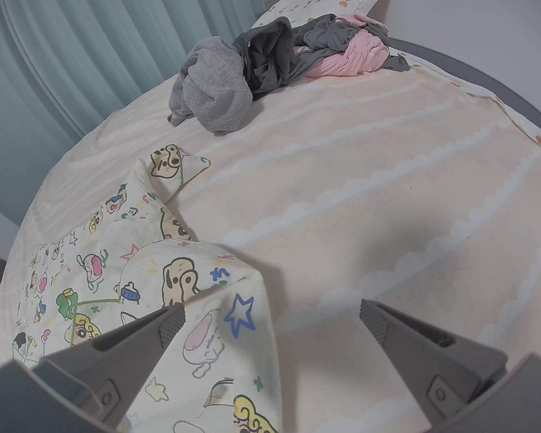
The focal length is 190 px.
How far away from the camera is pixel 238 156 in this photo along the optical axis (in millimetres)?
216

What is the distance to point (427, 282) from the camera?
3.97 inches

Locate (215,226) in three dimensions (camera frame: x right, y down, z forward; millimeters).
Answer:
(-51, 10, 168)

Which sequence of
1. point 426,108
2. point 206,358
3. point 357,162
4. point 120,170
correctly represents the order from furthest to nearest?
1. point 120,170
2. point 426,108
3. point 357,162
4. point 206,358

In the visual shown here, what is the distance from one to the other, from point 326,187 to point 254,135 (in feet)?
0.422

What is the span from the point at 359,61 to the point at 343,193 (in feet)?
1.089

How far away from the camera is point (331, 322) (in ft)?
0.349

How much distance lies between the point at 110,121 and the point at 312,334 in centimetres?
117.9

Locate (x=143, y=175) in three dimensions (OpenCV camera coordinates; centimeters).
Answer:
(-13.7, -4.4, 17.4)

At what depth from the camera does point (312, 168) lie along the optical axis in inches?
7.02

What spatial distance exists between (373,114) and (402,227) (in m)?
0.173

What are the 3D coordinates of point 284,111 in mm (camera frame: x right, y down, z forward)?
(21, -154, 252)

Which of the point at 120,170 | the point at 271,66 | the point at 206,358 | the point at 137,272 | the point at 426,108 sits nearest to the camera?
the point at 206,358

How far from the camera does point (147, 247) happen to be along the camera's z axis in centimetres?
14.6

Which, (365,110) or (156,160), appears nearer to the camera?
(156,160)

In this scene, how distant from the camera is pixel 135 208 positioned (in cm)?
15.7

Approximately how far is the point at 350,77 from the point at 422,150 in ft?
0.804

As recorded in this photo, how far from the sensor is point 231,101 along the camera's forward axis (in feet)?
0.737

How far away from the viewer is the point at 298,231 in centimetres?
14.7

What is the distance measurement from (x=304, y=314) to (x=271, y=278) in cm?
3.5

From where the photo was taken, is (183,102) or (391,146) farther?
(183,102)

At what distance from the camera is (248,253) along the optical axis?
5.77 inches

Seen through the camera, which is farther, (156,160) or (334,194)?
(156,160)
